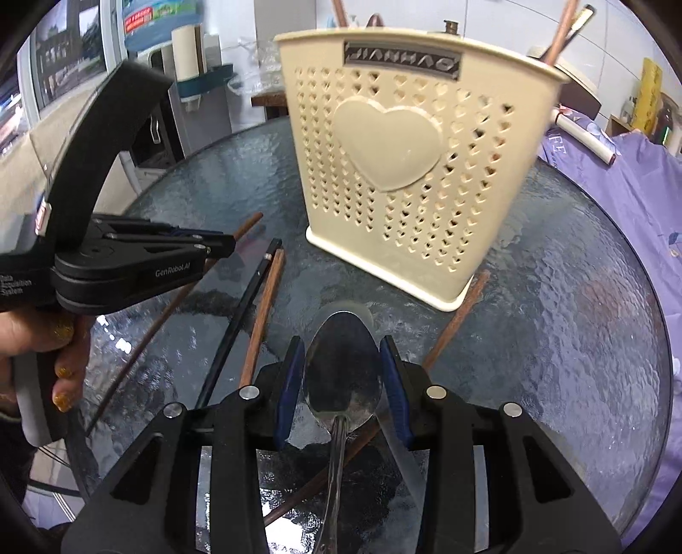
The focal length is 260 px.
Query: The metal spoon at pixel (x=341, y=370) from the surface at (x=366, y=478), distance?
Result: 2.6 inches
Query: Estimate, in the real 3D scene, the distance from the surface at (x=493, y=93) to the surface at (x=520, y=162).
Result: 1.2 inches
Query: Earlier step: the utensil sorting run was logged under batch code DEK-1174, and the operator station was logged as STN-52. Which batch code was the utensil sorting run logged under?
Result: DEK-1174
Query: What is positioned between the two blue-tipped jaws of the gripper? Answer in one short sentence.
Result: A metal spoon is between the two jaws.
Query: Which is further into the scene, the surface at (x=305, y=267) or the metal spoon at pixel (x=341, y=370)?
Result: The surface at (x=305, y=267)
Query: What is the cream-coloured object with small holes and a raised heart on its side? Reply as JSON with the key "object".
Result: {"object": "basket"}
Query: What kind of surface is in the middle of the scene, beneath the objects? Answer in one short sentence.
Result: It is a round, textured glass tabletop.
